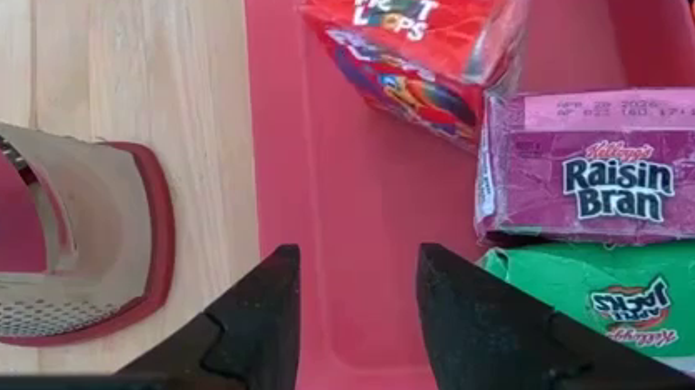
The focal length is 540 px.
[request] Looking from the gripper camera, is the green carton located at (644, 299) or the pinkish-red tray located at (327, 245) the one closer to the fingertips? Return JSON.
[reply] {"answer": "green carton"}
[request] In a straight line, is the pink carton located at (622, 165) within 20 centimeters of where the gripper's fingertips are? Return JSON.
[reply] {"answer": true}
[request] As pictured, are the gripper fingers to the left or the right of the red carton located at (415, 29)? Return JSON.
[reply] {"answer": "left"}
